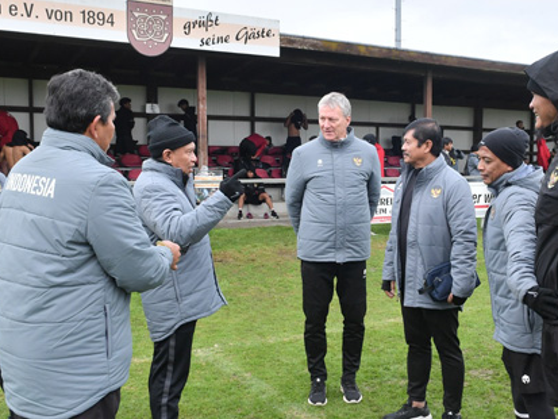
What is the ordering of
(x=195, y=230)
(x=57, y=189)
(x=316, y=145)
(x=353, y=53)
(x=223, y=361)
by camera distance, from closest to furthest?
(x=57, y=189) < (x=195, y=230) < (x=316, y=145) < (x=223, y=361) < (x=353, y=53)

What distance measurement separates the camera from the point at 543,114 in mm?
2112

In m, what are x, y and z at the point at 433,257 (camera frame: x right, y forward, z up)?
(0.89, 3.20, -0.28)

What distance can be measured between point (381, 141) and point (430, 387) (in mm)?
13299

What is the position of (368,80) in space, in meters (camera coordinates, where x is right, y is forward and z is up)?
(2.35, 14.66, 3.39)

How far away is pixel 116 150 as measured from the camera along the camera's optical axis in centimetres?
1230

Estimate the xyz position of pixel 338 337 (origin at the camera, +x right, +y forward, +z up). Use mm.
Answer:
(550, 5128, -1179)

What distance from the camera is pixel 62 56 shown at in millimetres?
11497

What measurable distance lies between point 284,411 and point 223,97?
11.7 metres

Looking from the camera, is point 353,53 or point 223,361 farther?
point 353,53

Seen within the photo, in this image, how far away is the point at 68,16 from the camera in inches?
327

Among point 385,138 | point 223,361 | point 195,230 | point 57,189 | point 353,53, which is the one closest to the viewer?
point 57,189

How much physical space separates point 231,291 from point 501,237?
473 centimetres

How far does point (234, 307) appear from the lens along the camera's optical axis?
6.30 metres

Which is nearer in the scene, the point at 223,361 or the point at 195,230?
the point at 195,230

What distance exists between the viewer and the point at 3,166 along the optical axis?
35.1ft

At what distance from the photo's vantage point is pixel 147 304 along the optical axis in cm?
286

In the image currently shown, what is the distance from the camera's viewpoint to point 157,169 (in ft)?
9.48

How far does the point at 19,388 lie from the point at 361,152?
262 centimetres

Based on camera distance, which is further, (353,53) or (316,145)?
(353,53)

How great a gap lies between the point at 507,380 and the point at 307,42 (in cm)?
800

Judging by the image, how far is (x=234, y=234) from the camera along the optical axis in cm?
1015

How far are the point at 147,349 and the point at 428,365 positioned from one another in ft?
8.40
